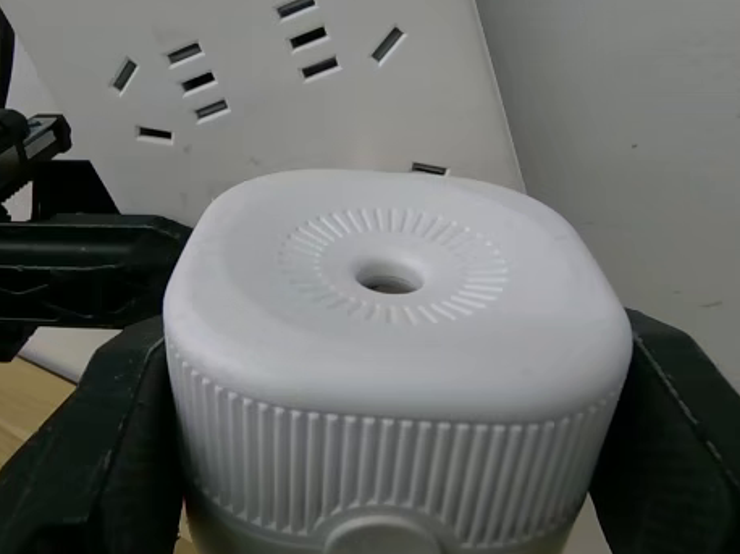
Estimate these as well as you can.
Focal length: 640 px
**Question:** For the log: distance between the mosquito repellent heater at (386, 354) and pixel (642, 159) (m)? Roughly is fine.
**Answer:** 0.12

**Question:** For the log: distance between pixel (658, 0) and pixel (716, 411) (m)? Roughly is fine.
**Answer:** 0.11

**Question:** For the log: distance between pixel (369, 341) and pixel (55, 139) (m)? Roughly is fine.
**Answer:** 0.14

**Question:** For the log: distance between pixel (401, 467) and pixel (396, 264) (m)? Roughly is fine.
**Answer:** 0.03

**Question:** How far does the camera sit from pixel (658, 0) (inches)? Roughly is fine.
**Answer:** 5

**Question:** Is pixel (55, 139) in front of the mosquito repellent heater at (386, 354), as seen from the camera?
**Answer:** No.

